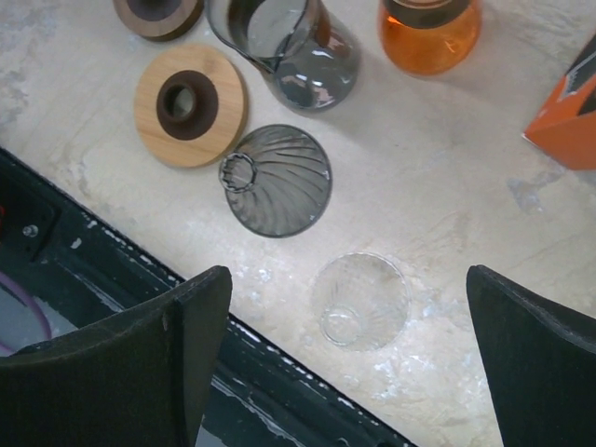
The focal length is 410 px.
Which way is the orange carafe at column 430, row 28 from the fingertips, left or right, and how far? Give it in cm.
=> 6cm to the right, roughly.
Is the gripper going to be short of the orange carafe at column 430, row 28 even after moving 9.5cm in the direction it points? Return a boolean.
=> True
